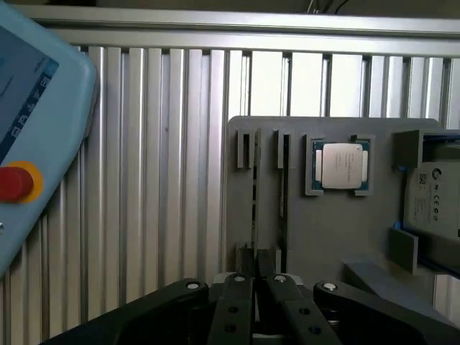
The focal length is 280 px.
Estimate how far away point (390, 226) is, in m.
0.278
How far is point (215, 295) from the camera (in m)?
0.103
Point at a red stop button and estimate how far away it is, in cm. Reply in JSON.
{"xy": [16, 181], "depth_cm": 22.8}
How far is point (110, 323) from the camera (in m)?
0.078
